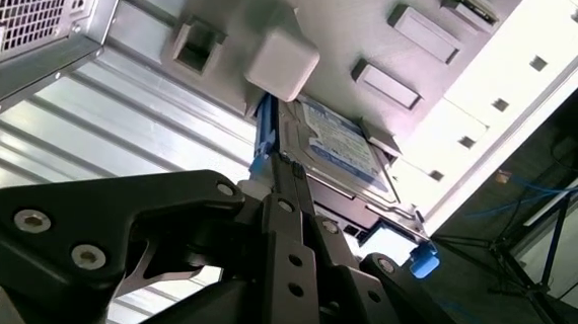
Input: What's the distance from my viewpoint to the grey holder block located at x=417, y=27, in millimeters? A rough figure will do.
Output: That's 296 millimeters.
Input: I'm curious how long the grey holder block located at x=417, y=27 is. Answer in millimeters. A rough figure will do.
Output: Roughly 60 millimeters at its longest.
